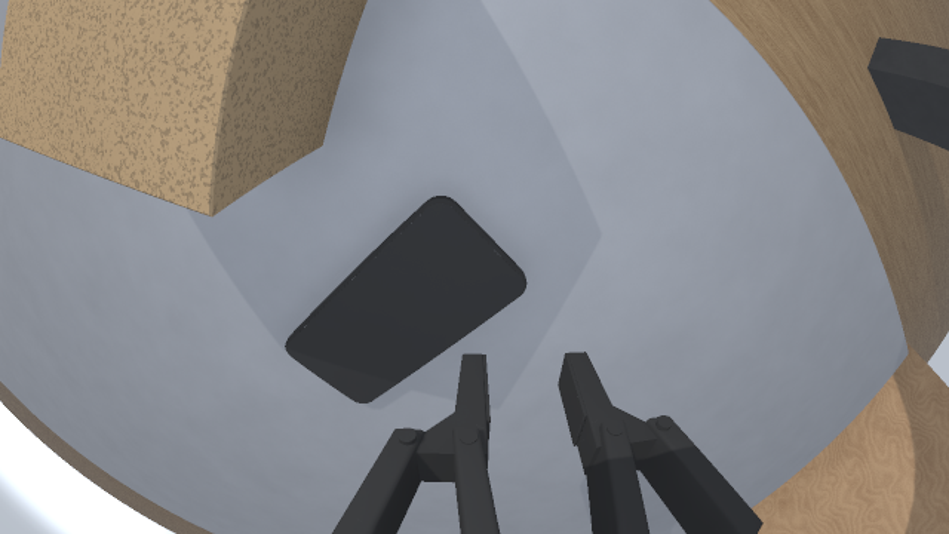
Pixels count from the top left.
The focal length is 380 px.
tool-frame planar TCP move to the point at (439, 24) (centimetres) = left: 3, up: 11
the phone near (407, 303) offset from gripper (L/R) (centimetres) = left: 5
Hand cam up/down from the tool axis for the point at (420, 77) = up
L/R offset from the fingertips to the point at (64, 310) (centimetres) = left: 43
